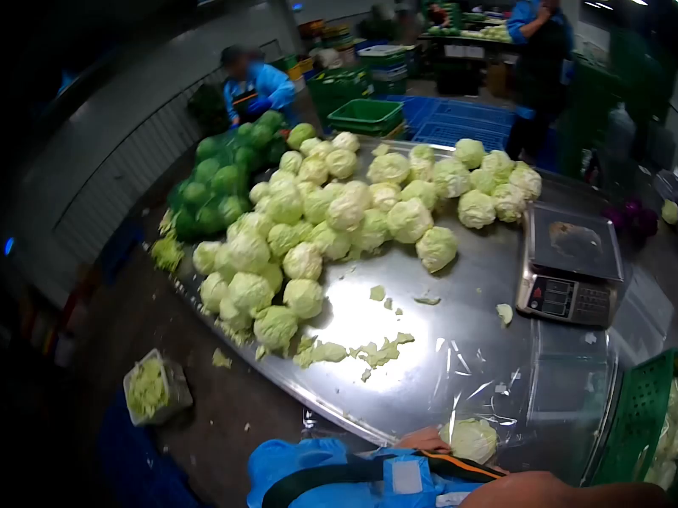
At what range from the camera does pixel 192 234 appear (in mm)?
1154

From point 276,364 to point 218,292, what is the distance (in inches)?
12.37

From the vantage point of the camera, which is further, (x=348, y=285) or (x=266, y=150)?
(x=266, y=150)

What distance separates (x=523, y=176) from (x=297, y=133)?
3.755 ft

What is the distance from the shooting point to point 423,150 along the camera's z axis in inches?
38.86

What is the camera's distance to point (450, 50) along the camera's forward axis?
3.996 m

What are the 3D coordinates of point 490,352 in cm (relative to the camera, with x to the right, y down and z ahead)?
(39.0, 26.6, 56.5)

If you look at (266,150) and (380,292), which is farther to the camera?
(266,150)

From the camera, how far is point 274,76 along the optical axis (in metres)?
1.516

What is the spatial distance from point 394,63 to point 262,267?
451.8 cm

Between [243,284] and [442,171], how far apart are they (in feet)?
2.262

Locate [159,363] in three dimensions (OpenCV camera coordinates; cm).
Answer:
(-142.0, 84.3, 154.1)

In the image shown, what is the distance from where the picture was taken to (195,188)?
1.124m

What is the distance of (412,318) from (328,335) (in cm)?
24.8

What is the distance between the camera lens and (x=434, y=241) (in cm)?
67.9

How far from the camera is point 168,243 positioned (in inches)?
47.15

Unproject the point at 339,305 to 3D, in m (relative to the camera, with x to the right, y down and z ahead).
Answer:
(0.002, 0.159, 0.795)

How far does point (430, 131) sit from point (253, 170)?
2.152 meters

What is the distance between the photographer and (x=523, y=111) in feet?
4.492

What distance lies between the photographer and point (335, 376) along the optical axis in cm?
66.3
